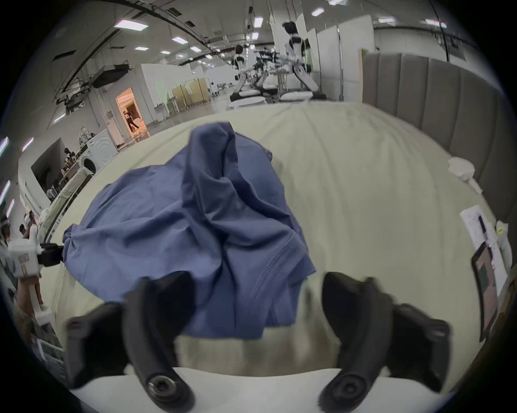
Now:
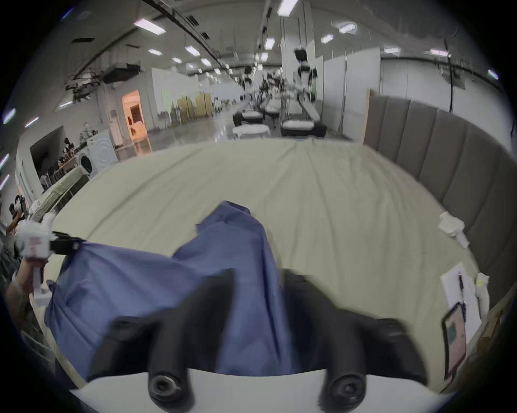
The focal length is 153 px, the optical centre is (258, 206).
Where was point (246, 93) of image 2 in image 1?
[241, 72]
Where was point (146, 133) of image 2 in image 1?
[145, 127]
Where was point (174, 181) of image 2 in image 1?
[171, 148]
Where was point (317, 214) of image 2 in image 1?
[312, 148]
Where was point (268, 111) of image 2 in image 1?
[265, 88]
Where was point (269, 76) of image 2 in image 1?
[261, 52]
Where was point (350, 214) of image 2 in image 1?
[348, 148]
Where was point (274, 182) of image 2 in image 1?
[267, 131]
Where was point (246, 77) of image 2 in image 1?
[238, 56]
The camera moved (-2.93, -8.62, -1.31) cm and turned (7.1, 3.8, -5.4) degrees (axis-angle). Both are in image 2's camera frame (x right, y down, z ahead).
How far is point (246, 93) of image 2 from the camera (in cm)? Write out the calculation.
Same point in image 1: (241, 72)
Lens distortion: too large to triangulate
Depth ~ 280.5 cm
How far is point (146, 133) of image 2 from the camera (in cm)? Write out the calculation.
Same point in image 1: (145, 127)
Lens distortion: too large to triangulate
Depth ~ 520.0 cm
